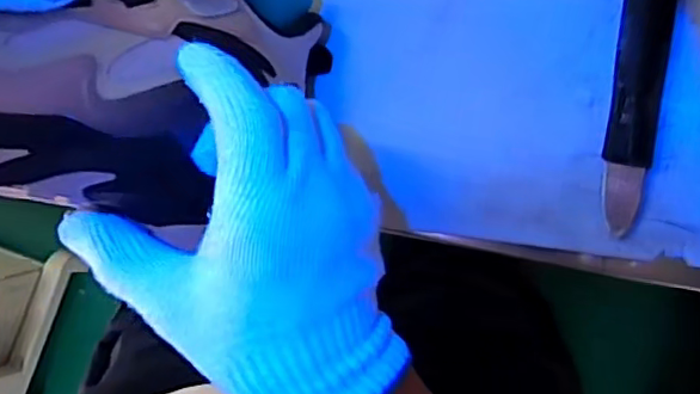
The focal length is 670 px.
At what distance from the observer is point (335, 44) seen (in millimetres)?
396

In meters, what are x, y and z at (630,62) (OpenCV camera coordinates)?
(0.155, -0.074, 0.346)

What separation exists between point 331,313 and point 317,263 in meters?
0.024

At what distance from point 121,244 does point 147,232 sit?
0.012m

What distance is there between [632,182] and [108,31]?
267 millimetres

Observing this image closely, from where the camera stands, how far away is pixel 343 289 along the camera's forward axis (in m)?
0.296

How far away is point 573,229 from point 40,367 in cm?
106.5

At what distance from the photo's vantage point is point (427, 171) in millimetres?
381

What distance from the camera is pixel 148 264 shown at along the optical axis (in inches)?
11.77

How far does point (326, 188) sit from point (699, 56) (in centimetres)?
22.3

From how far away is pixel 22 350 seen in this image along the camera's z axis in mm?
1179

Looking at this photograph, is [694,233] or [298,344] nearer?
[298,344]

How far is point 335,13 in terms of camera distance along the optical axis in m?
0.397

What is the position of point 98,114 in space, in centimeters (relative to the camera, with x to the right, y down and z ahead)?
(-10.1, -3.5, 28.8)

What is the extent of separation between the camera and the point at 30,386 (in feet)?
3.903

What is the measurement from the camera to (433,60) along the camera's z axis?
0.381 meters

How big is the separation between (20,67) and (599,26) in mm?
283

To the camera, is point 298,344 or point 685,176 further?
point 685,176

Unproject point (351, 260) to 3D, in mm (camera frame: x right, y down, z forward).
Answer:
(2, 27, 297)

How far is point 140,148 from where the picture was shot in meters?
0.301
